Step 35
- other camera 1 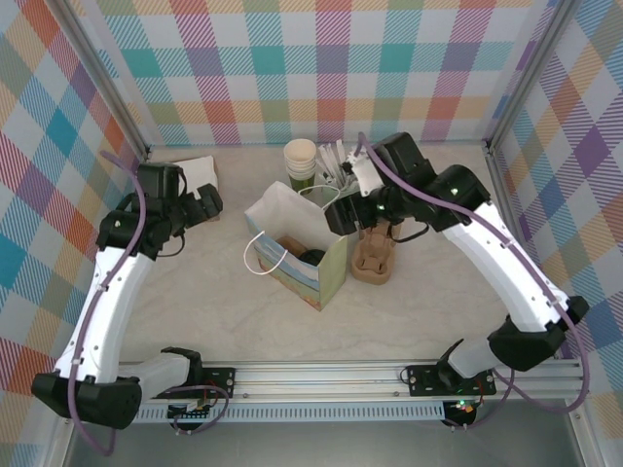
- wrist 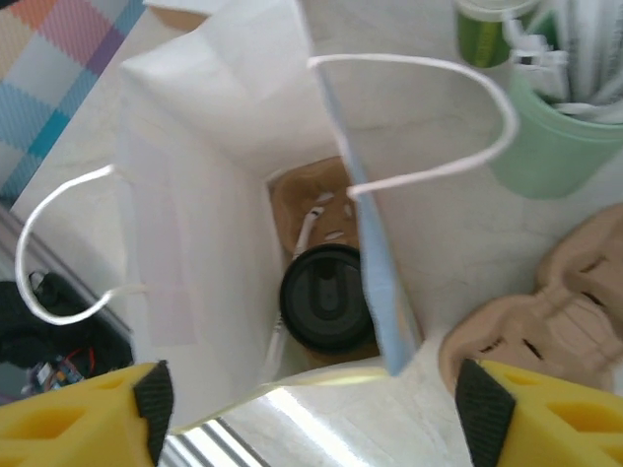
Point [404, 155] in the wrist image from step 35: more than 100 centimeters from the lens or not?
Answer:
no
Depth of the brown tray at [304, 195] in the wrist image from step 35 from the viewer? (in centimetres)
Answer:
45.2 centimeters from the camera.
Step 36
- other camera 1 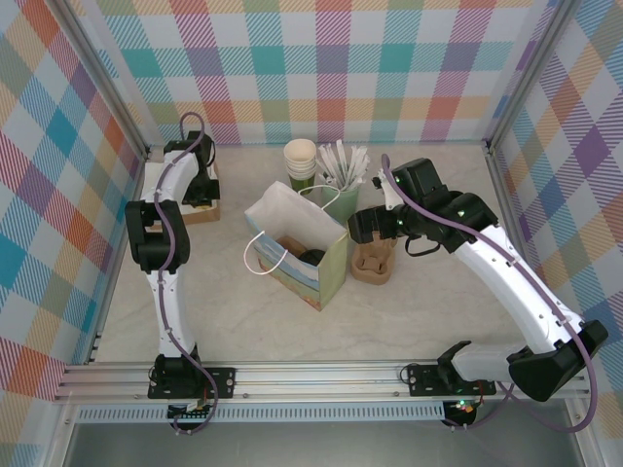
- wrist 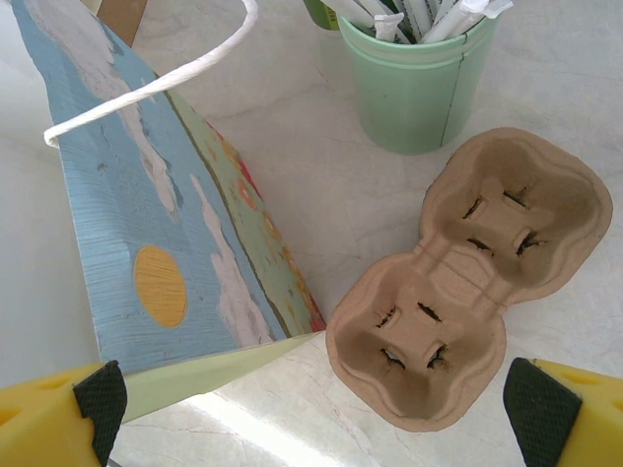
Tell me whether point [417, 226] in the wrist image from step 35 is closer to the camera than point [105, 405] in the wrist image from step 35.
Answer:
no
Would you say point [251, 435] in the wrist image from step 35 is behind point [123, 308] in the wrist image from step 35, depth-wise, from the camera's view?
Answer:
no
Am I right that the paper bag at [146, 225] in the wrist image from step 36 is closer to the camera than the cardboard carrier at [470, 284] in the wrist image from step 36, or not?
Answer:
yes
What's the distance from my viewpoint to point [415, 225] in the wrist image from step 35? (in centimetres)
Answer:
About 42.5 centimeters.
